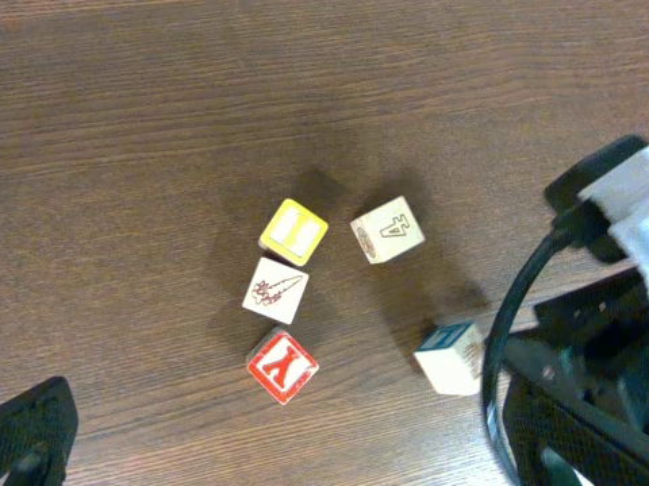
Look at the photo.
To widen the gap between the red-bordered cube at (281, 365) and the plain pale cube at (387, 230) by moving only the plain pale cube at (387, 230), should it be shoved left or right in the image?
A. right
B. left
A
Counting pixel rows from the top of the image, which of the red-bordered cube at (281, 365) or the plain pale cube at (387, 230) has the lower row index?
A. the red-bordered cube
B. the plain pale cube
B
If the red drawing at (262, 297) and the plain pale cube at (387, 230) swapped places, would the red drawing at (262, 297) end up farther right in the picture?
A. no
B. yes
B
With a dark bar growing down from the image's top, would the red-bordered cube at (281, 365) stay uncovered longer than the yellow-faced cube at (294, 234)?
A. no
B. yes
B
